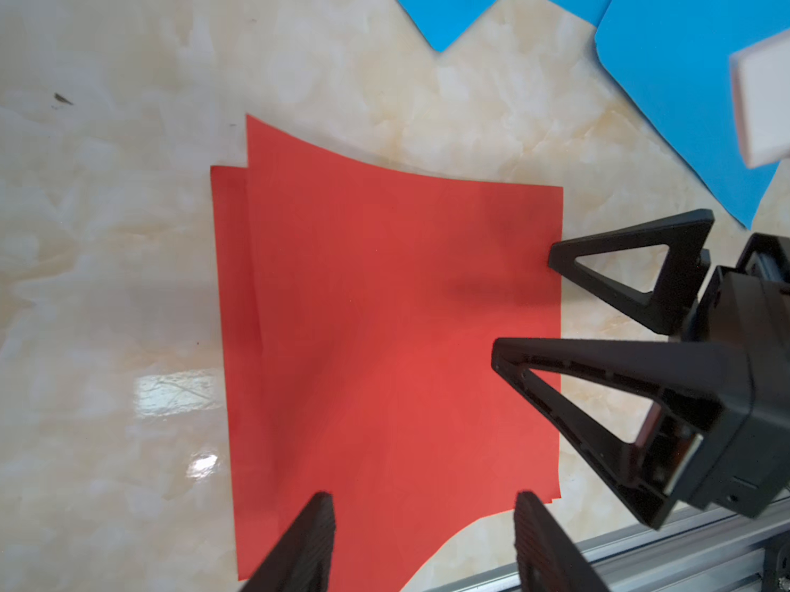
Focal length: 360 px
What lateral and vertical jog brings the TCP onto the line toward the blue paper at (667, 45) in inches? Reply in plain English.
6 inches right and 5 inches up should do it.

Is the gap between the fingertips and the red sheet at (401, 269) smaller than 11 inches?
Yep.

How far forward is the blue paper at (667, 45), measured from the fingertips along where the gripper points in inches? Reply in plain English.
9 inches in the pointing direction.

